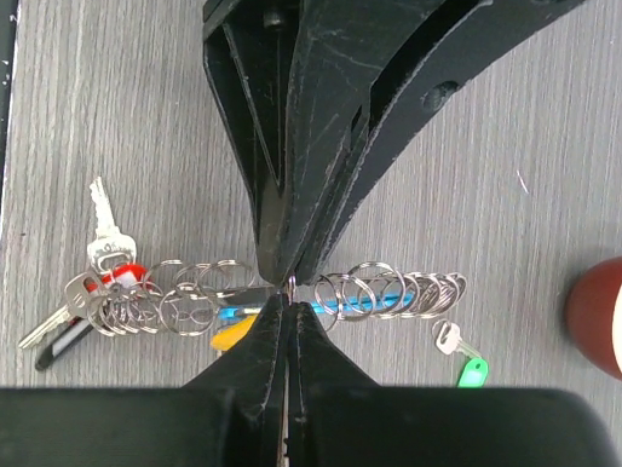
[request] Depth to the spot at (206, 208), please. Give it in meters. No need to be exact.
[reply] About 0.28 m from the camera.
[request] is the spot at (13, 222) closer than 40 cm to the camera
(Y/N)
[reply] Y.
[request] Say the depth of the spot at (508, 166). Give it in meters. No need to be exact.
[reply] It's about 0.40 m away.
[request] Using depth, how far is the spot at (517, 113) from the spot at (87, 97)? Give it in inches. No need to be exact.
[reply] Around 13 in, point to point.
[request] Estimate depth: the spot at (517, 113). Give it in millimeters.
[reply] Approximately 400 mm.
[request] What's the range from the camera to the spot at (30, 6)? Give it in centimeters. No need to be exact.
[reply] 24 cm.
